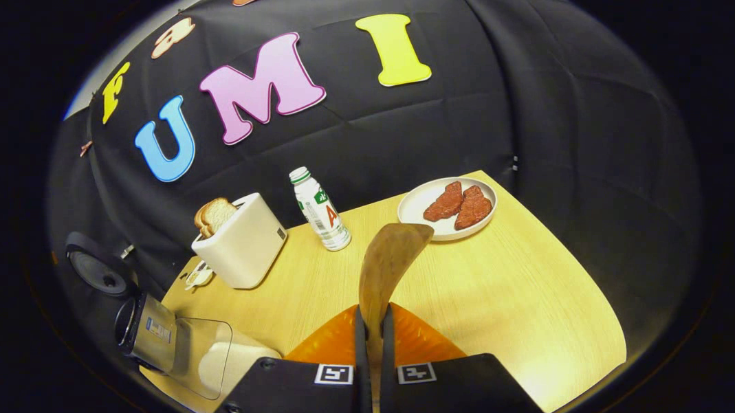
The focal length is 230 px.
Query: How far away does the plate at [412, 210] sit from the point where this was shot (metres)? Digits only.
Result: 0.458
Query: distance from camera to the small bottle at [320, 209] (metres)? Digits only.
Result: 0.399
Query: Tell me if the wooden spoon at [388, 264] is nearer to the camera than 0.3 meters. Yes or no?
Result: Yes.
